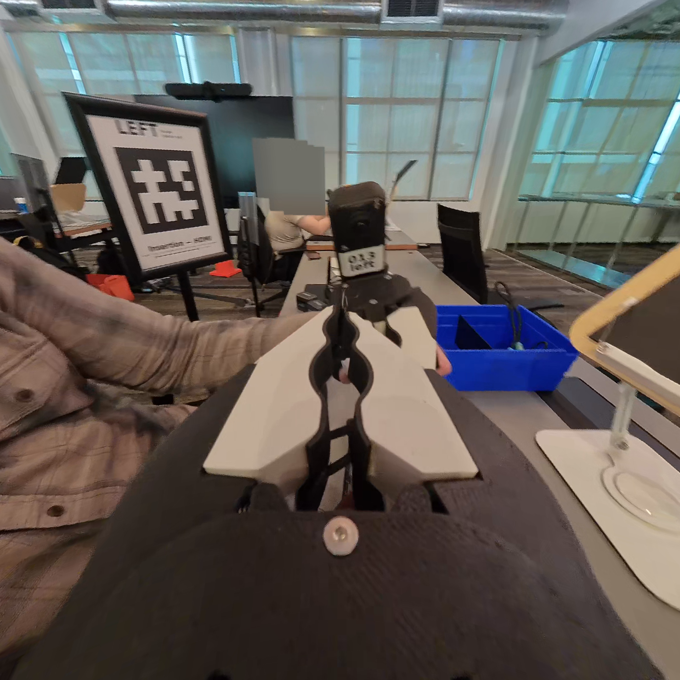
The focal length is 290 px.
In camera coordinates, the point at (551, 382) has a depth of 54.4 cm.
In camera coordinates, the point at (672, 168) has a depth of 450.8 cm.
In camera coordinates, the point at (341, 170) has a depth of 473.3 cm.
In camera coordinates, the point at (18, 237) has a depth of 119.7 cm.
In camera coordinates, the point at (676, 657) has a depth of 24.8 cm.
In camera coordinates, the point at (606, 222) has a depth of 458.2 cm.
